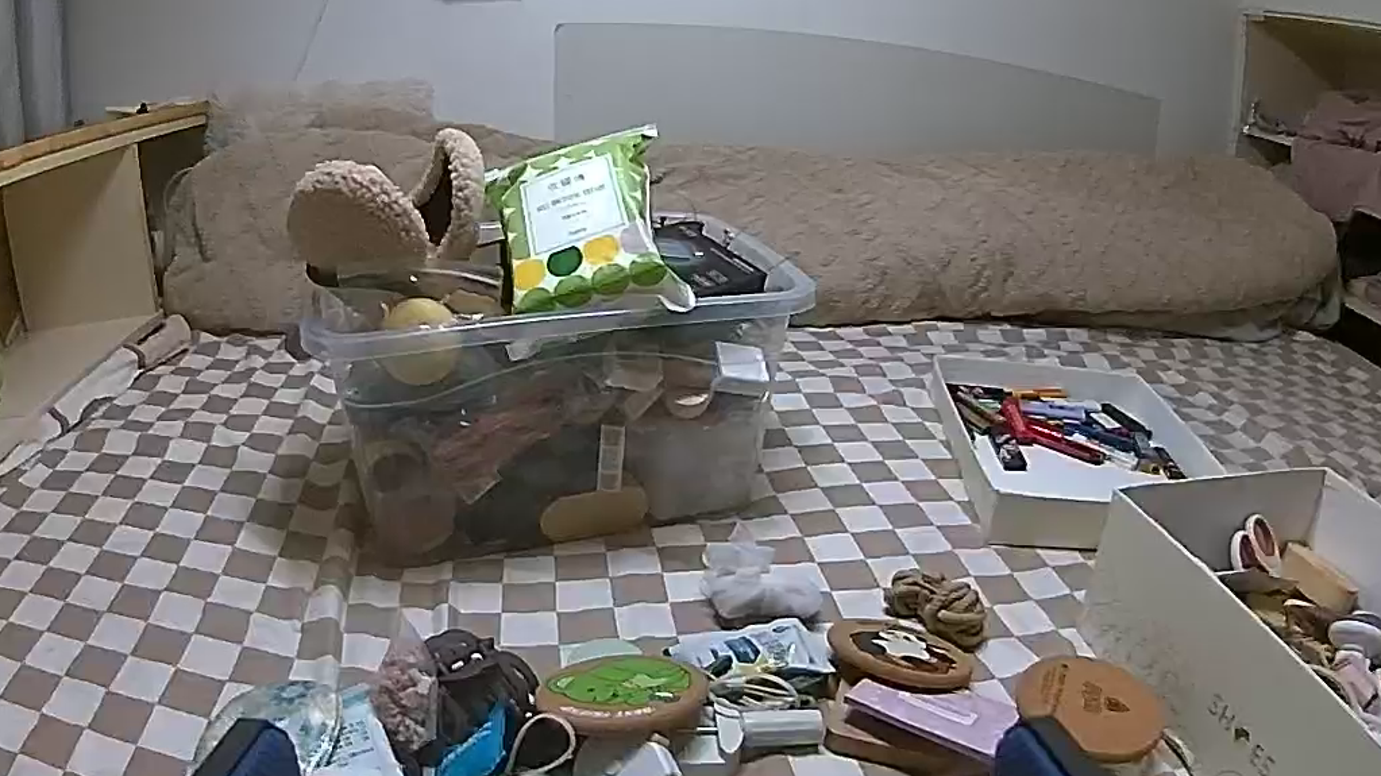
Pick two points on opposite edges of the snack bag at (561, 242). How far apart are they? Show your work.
True size ~ 10.3 cm
Opposite edges: (507, 256), (649, 222)
Size in pixels = sqrt((649 - 507)**2 + (256 - 222)**2) = 146 px
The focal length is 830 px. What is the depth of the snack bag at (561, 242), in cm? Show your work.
Depth = focal length * true size / size in pixels = 830 * 10.3 / 146 = 58.6 cm
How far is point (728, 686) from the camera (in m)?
0.472
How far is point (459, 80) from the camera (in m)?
1.209
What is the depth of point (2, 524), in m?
0.580
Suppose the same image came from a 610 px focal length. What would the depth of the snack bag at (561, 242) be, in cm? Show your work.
Depth = focal length * true size / size in pixels = 610 * 10.3 / 146 = 43.0 cm
